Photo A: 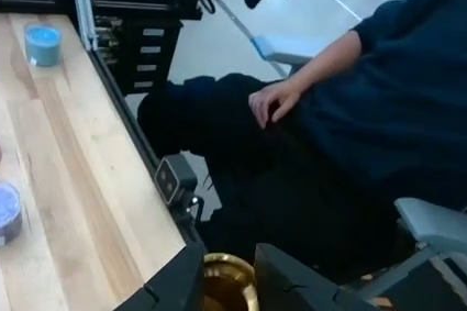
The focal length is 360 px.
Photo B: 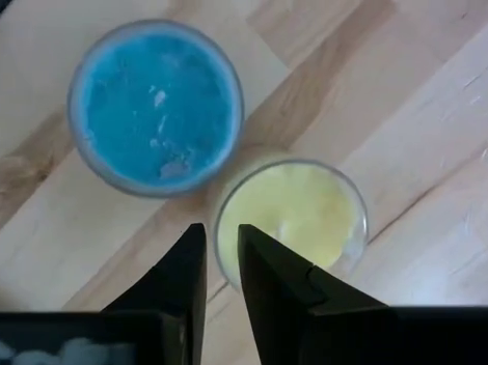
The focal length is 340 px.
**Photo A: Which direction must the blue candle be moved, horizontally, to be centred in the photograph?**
right

